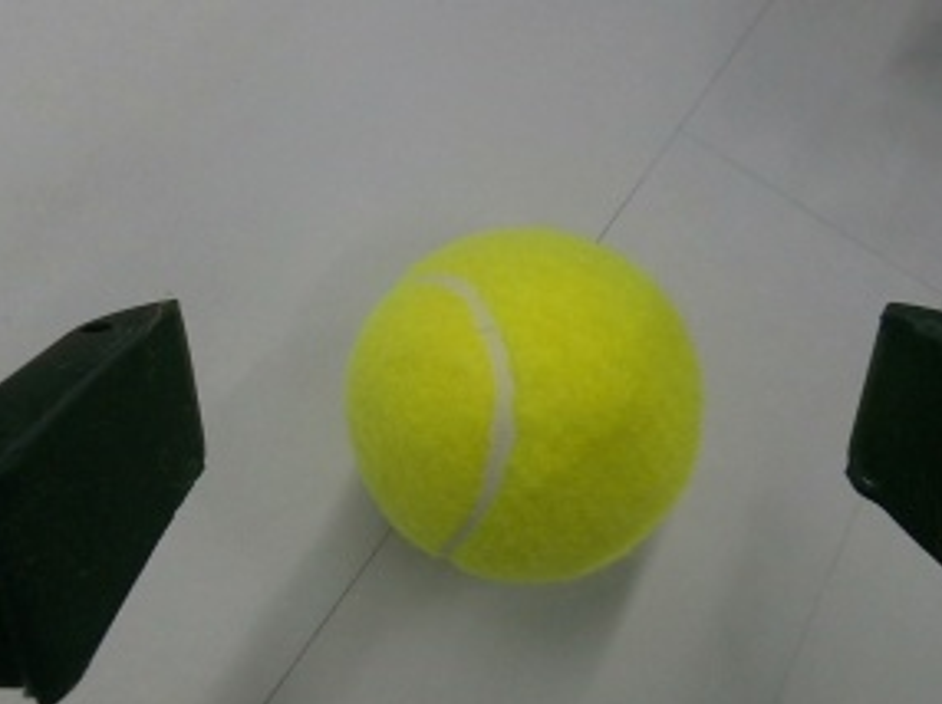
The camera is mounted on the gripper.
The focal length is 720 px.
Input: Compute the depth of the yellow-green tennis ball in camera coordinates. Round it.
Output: 11 centimetres.
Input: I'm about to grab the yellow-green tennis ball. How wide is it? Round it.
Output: 6 centimetres.
